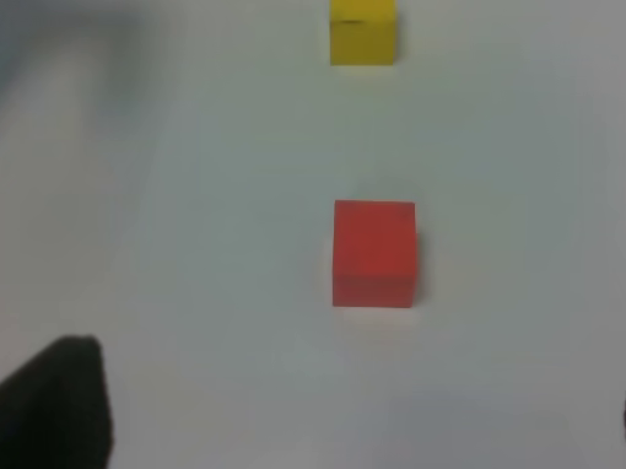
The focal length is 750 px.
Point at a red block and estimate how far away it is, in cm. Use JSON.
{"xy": [376, 254], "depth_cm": 35.7}
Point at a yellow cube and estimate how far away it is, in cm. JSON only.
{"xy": [362, 20], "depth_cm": 44.8}
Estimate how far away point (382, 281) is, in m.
0.358
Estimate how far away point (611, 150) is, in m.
0.441
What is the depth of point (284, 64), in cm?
47.9
